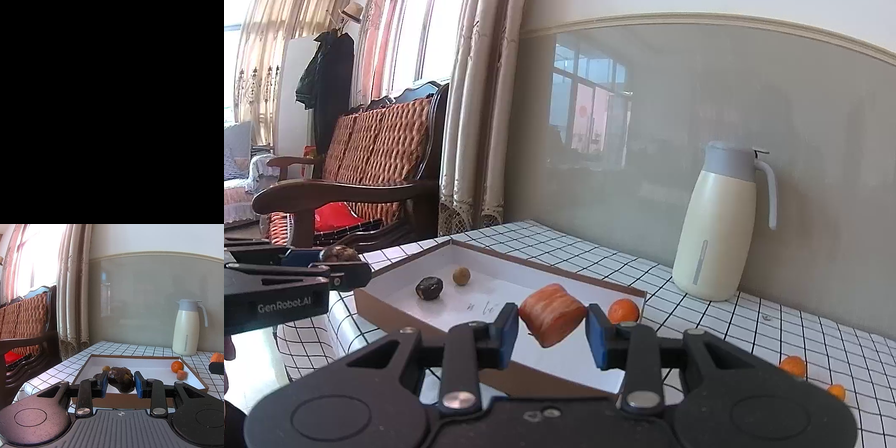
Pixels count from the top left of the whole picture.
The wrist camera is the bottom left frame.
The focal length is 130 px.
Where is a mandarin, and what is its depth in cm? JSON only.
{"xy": [177, 366], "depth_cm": 40.8}
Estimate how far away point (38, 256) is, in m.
1.01
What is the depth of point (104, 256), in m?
0.71
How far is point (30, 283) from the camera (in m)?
1.10
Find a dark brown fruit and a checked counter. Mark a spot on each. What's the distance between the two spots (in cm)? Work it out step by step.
Dark brown fruit: at (121, 380), depth ~ 13.4 cm
Checked counter: at (139, 349), depth ~ 68.3 cm
Gap across the image ~ 9.5 cm
Depth gap = 68.3 - 13.4 = 54.9 cm
Straight-line distance = sqrt(gap across the image**2 + depth gap**2) = sqrt(9.5**2 + 54.9**2) = 55.7 cm
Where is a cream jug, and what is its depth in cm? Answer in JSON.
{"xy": [187, 329], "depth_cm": 54.8}
